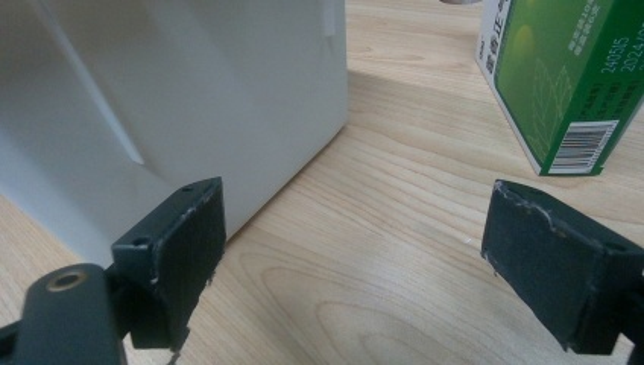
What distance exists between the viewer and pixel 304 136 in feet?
0.579

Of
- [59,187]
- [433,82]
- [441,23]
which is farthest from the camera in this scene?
[441,23]

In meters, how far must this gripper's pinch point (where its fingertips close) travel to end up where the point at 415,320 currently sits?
0.053

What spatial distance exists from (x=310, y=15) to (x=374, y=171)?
3.37 inches

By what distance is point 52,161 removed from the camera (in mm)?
86

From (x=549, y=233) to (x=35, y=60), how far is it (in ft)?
0.402

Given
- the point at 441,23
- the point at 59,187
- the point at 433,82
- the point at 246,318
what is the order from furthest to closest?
1. the point at 441,23
2. the point at 433,82
3. the point at 246,318
4. the point at 59,187

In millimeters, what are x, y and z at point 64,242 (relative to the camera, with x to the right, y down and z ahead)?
(-81, 19, 103)

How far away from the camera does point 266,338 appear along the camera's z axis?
12.5 centimetres

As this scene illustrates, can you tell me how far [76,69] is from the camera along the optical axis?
3.23 inches

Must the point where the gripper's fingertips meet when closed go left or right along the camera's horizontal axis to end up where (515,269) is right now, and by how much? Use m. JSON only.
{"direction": "right", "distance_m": 0.041}

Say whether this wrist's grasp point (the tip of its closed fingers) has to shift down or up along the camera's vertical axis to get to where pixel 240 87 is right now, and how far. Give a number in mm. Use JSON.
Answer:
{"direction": "up", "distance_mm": 46}

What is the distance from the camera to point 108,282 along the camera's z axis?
6.0 cm

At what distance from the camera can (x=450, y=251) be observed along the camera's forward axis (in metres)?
0.144

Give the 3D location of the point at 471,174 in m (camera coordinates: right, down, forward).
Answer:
(0.081, -0.005, 0.177)

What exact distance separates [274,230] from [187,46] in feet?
0.298

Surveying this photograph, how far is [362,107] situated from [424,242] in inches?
4.67

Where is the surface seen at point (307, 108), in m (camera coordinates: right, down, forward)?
(-0.007, -0.038, 0.169)

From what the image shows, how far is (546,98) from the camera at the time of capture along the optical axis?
0.520 feet

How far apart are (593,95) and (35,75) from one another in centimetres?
19.0

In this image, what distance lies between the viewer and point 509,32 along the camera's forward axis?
19.7cm

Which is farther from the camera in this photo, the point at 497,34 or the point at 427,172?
the point at 497,34

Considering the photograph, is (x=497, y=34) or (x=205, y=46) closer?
(x=205, y=46)

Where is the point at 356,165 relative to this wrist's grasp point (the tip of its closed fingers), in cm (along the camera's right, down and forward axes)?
(1.2, -1.9, 7.9)

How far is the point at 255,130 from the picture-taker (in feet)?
0.473

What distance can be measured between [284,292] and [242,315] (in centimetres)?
1.9

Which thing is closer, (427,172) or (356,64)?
(427,172)
